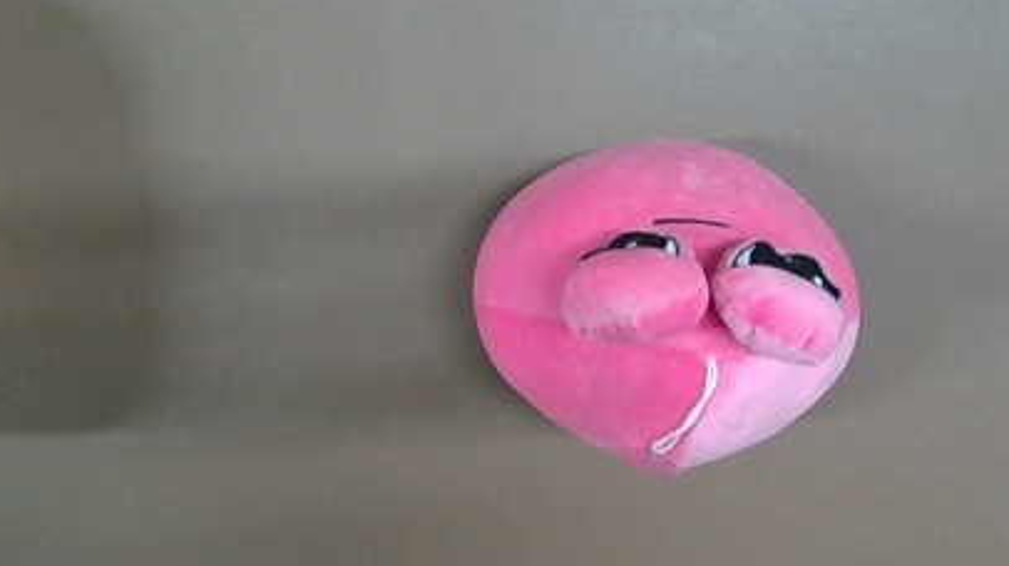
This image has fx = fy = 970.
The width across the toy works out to 161 millimetres.
